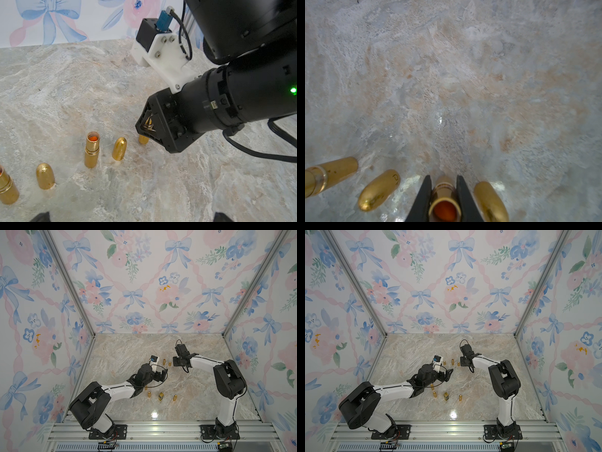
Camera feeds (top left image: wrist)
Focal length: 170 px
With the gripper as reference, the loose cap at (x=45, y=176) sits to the left.
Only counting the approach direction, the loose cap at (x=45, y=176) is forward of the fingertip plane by 93 mm.
